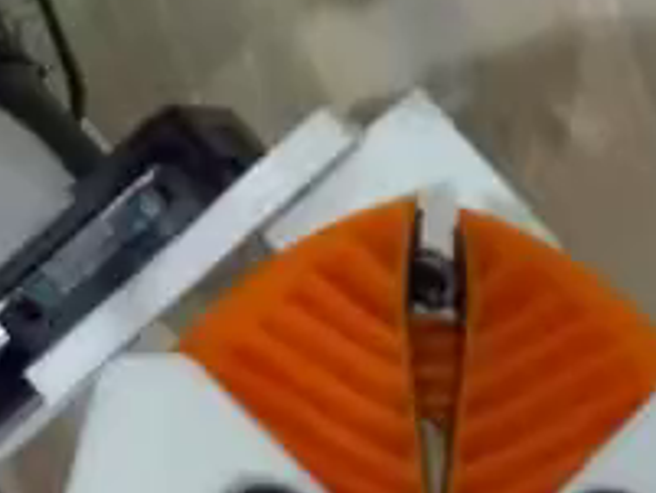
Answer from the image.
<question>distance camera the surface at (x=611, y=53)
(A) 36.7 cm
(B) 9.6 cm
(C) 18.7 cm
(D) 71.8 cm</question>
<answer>A</answer>
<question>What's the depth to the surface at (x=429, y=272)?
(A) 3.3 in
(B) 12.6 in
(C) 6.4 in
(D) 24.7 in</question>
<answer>C</answer>
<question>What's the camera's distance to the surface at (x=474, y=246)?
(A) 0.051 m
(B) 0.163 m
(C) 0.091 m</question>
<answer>B</answer>
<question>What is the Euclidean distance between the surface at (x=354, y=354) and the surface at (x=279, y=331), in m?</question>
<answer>0.010 m</answer>
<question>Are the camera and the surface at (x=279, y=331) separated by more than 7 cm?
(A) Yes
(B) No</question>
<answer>A</answer>
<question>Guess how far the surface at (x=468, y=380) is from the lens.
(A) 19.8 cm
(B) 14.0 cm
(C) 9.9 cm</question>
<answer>B</answer>
